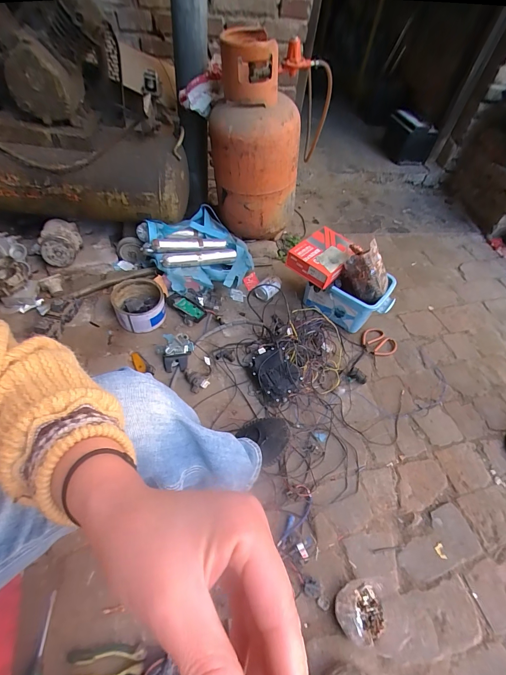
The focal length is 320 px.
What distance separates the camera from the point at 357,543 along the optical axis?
71.0cm

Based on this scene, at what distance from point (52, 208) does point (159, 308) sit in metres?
0.487

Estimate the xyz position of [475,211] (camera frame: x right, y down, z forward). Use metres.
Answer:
(1.074, -0.611, 1.557)

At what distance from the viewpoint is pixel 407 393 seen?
3.136 ft

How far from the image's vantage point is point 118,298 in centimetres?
100.0

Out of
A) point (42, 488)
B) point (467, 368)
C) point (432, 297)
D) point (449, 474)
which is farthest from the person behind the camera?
point (432, 297)

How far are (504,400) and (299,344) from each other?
63.9 centimetres

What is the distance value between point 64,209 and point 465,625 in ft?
4.841

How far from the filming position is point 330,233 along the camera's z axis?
1.052 metres

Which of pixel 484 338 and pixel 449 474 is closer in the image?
pixel 449 474

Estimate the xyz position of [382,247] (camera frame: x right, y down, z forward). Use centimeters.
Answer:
(56.4, -39.5, 140.4)

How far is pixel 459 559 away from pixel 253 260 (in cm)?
105.0

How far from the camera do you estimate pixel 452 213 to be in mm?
1647

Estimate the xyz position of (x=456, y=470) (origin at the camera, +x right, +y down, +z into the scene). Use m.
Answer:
(0.523, 0.342, 0.830)

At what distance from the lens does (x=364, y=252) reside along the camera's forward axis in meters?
0.944

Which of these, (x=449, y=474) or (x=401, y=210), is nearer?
(x=449, y=474)

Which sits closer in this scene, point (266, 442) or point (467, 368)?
point (266, 442)

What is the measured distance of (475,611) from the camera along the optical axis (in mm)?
647

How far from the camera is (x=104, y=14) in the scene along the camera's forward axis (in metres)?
0.740

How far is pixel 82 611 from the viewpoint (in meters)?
0.598

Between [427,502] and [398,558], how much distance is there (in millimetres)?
152

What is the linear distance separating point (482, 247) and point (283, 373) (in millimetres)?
1238

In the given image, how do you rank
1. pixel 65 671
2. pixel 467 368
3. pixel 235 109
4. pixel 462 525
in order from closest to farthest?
1. pixel 65 671
2. pixel 462 525
3. pixel 235 109
4. pixel 467 368
